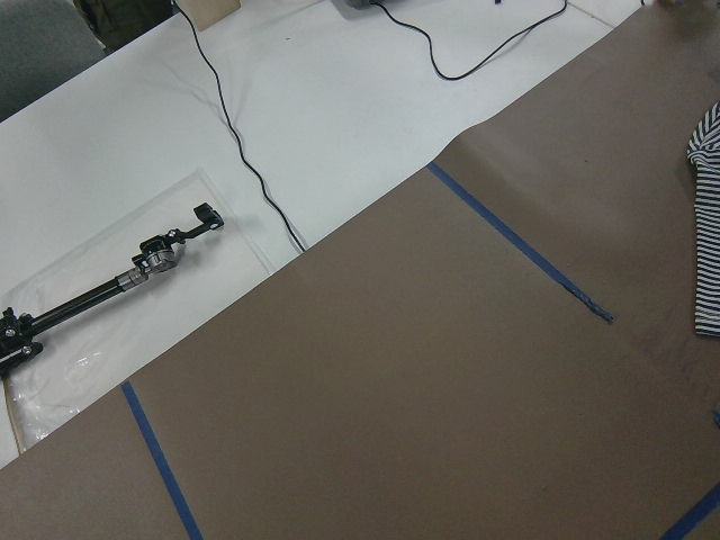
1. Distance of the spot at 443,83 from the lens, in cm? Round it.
79cm.
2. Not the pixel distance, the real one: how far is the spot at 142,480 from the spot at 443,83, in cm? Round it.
66cm.
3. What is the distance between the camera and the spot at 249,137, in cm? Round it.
81cm.
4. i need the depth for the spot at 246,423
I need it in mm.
490mm.
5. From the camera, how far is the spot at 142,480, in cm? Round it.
48cm.
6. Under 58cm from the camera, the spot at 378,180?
No.
